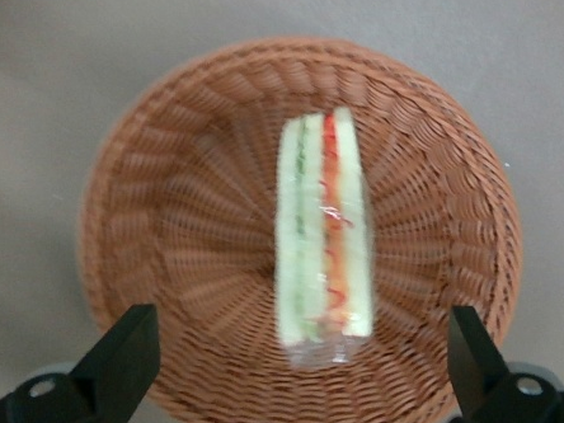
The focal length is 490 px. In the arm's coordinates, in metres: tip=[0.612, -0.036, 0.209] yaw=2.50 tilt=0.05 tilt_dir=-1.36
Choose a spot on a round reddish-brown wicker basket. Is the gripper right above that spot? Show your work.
Round reddish-brown wicker basket: at (178, 215)
Spot straight below the gripper: (328, 221)
Offset right in the image ≈ -0.116 m
Offset up in the image ≈ -0.018 m
Image right, in the arm's axes = (cos(yaw), sin(yaw)) = (cos(2.50), sin(2.50)) = (-0.801, 0.598)
Image up, in the arm's axes = (-sin(yaw), cos(yaw)) = (-0.598, -0.801)
Move = offset right · image right + offset up · image up = -0.116 · (-0.801, 0.598) + (-0.018) · (-0.598, -0.801) = (0.104, -0.055) m
Goal = tip + move = (0.612, -0.036) + (0.104, -0.055) = (0.716, -0.091) m
Distance to move = √(0.104² + (-0.055)²) = 0.118 m
Lined up (within 0.02 m)? 0.118 ≥ 0.02, so no
